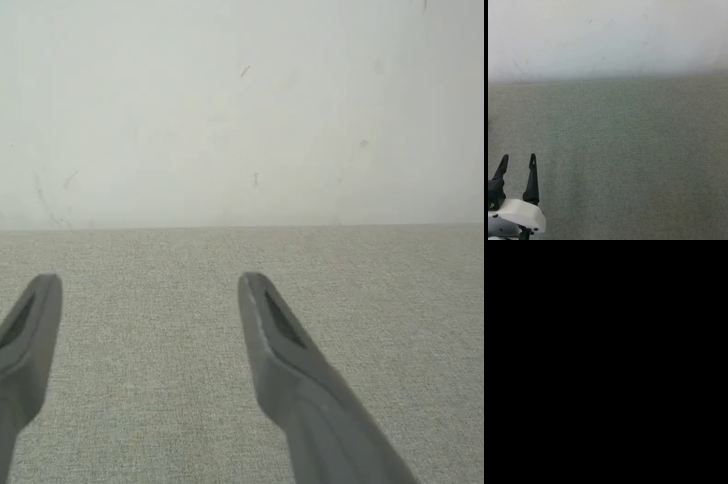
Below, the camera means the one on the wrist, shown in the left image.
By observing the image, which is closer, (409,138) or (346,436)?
(346,436)

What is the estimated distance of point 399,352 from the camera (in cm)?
31.1

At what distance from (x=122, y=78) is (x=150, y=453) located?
0.381m

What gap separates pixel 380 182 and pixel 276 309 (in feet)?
1.788

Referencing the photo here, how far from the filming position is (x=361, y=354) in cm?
30.4

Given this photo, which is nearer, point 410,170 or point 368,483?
point 368,483

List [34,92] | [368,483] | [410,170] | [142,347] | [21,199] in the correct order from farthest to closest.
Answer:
[410,170]
[21,199]
[34,92]
[142,347]
[368,483]

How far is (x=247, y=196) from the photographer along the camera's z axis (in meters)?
0.583

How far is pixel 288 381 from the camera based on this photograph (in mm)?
78

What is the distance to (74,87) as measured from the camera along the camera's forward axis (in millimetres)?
466

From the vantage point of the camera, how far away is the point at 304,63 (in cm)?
50.1

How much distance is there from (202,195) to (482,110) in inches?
13.51

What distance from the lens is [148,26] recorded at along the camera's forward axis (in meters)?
0.447

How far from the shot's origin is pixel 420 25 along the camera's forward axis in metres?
0.502

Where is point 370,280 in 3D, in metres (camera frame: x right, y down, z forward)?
(0.099, 0.030, 0.382)

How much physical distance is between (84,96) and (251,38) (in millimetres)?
189

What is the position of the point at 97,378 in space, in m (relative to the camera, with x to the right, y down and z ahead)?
(-0.084, 0.080, 0.261)

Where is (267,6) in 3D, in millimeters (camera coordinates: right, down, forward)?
(26, -237, 460)

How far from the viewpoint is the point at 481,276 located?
407 millimetres

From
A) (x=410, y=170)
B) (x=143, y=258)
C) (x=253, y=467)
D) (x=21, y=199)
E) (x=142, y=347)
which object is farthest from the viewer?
(x=410, y=170)

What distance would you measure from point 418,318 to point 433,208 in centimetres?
34.0

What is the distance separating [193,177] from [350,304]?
27.5cm

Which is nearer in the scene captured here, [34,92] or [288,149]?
[34,92]
